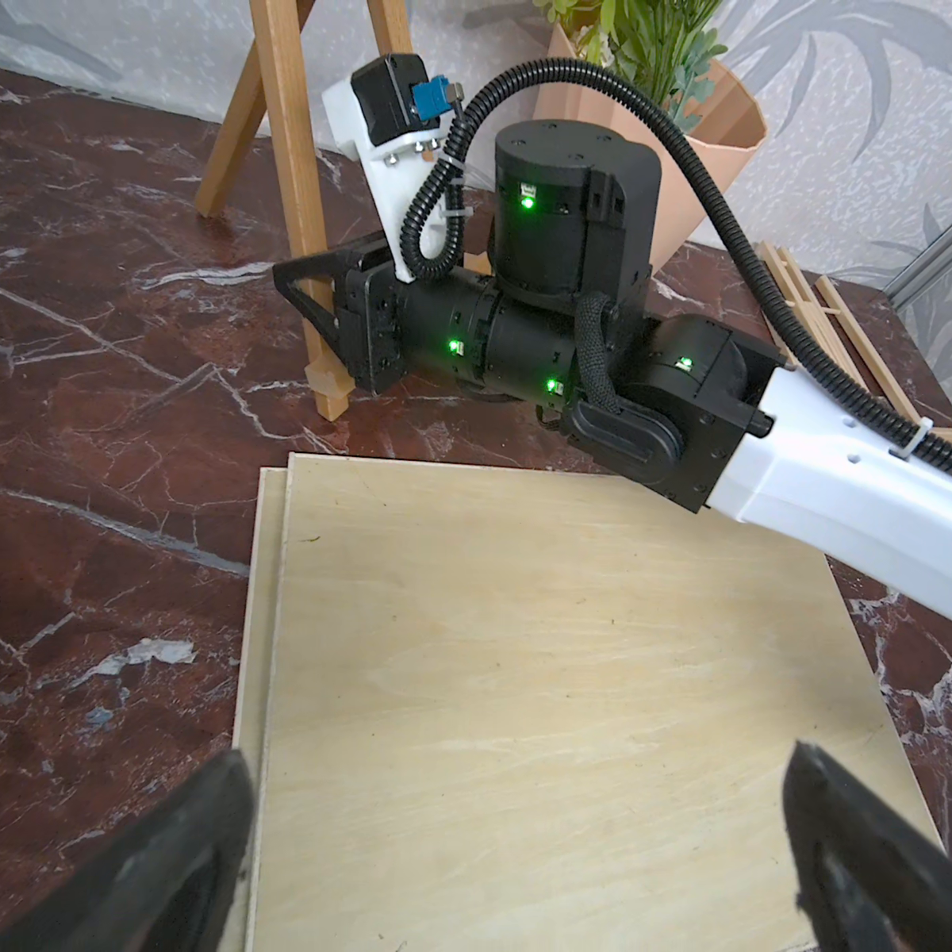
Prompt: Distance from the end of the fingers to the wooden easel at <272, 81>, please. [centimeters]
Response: ~32.9 cm

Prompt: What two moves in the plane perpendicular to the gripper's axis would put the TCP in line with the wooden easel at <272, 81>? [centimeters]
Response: left 12.6 cm, up 13.3 cm

